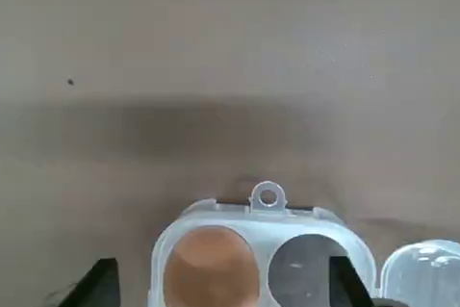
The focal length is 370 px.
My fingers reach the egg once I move 7 mm left, 9 mm down and 2 mm back.
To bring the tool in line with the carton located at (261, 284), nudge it right.
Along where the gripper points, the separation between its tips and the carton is 17 mm.
